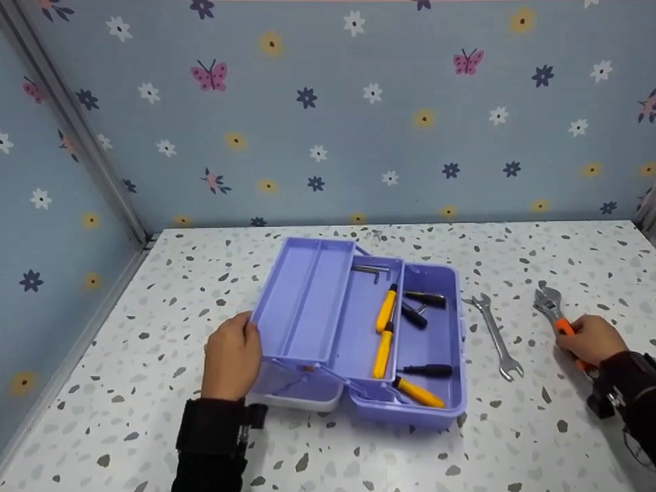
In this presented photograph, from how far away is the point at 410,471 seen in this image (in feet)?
1.50

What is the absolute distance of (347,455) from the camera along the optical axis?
0.48 meters

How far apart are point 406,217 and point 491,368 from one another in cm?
40.0

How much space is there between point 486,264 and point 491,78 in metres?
0.35

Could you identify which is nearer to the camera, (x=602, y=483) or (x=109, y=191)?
(x=602, y=483)

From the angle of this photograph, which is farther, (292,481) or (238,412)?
(292,481)

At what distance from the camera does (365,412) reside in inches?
20.34

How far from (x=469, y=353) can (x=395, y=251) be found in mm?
275

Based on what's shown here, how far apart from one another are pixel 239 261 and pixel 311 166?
0.842 feet

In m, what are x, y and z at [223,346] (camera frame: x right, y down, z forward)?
(-0.122, 0.119, 0.442)

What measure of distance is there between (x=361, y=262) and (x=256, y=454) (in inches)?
12.91

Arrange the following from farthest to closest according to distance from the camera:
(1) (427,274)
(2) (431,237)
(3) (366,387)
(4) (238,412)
(2) (431,237) → (1) (427,274) → (3) (366,387) → (4) (238,412)

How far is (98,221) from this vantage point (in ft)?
2.65

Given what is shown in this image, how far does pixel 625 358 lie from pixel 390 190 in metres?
0.52

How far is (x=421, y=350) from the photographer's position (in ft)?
1.90

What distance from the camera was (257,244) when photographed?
82.8cm

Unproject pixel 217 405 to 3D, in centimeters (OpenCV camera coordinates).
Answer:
(-11.9, 17.5, 40.7)

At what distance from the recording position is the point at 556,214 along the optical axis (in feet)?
2.62

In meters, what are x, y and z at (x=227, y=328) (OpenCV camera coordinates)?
(-0.121, 0.101, 0.455)

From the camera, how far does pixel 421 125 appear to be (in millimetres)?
703

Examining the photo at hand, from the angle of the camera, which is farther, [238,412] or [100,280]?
[100,280]

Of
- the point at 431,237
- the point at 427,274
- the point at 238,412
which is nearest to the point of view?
the point at 238,412

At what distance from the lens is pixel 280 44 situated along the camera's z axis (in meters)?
0.64
